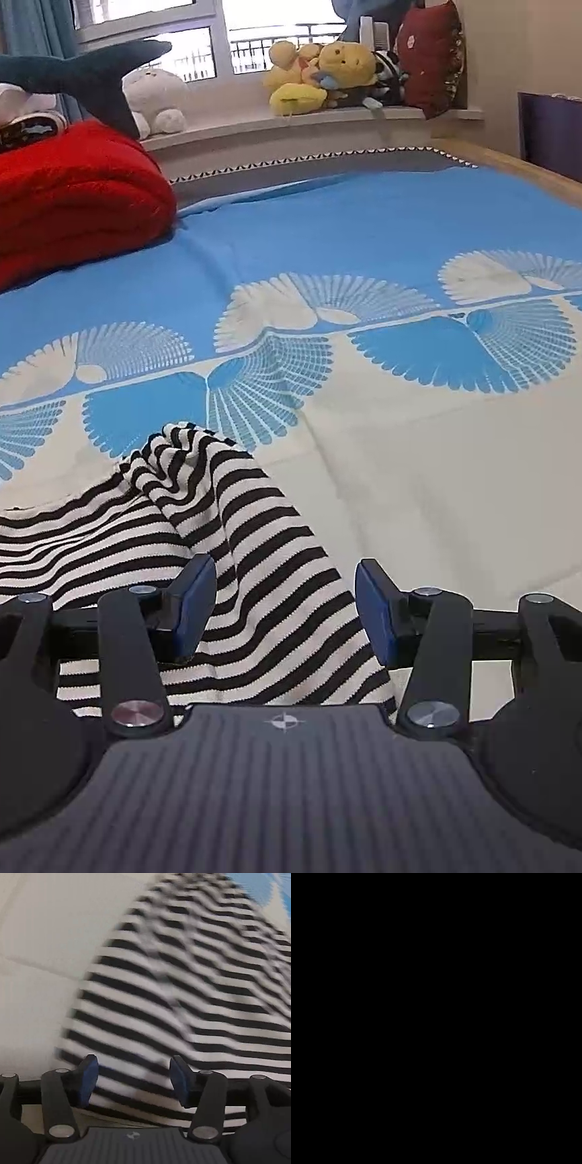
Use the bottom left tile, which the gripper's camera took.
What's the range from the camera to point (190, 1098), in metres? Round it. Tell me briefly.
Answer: It's about 0.10 metres away.
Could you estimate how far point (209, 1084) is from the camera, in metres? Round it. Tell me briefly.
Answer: Its depth is about 0.09 metres.
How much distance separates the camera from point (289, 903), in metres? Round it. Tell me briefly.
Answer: The camera is 0.41 metres from point (289, 903).
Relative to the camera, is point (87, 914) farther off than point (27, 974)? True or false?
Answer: true
